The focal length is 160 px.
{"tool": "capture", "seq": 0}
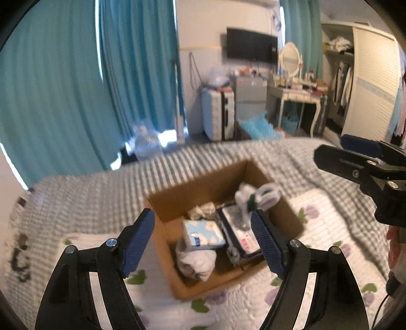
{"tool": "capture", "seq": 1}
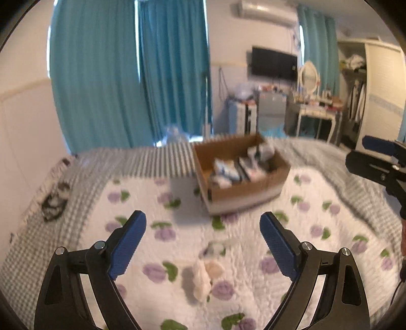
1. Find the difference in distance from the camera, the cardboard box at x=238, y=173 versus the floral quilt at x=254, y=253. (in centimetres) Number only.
13.5
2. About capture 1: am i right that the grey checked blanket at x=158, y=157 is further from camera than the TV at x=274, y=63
No
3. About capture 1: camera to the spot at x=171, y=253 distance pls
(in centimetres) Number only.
29.1
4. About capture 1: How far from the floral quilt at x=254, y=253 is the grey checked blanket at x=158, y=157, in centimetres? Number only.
47.5
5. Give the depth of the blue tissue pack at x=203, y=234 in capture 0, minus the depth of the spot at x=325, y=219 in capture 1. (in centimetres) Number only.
-6.9
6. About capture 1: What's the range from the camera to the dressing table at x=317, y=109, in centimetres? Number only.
154.2
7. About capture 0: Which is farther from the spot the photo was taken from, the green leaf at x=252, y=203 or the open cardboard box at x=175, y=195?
open cardboard box
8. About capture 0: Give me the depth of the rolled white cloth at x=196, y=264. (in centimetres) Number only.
21.0
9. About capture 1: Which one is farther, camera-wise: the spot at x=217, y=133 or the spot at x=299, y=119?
spot at x=217, y=133
